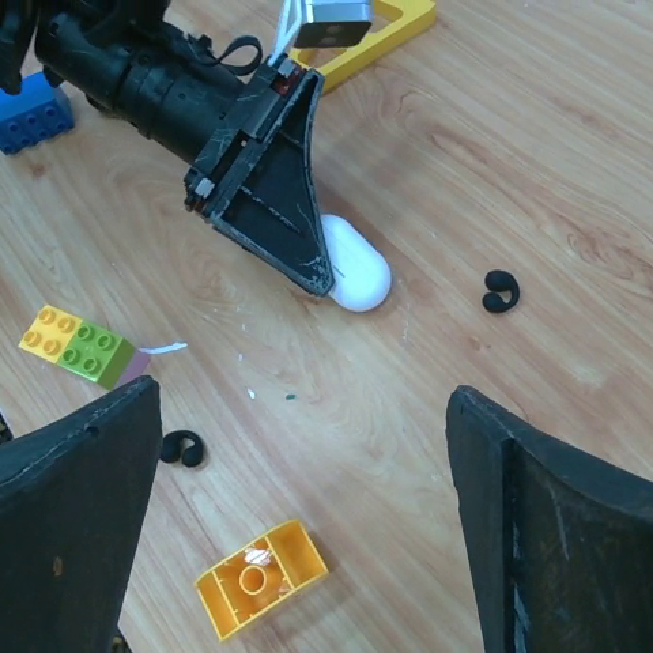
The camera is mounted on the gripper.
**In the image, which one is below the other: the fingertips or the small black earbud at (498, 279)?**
the fingertips

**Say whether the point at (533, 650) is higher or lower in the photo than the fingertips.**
lower

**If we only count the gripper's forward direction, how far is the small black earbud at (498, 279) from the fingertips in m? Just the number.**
0.170

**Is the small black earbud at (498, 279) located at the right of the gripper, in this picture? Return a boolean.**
true

